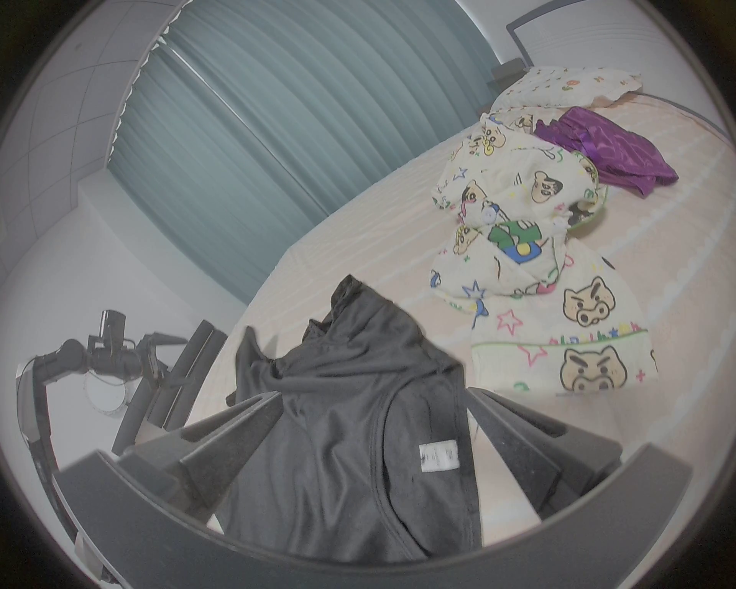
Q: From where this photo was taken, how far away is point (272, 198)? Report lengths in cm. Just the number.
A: 143
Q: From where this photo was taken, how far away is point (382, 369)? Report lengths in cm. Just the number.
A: 20
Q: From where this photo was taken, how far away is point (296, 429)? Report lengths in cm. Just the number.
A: 22
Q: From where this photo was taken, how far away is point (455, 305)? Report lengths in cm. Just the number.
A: 20
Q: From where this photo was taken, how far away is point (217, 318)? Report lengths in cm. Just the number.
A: 195
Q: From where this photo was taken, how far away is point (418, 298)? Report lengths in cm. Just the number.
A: 25
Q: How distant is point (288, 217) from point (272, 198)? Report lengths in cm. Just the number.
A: 21
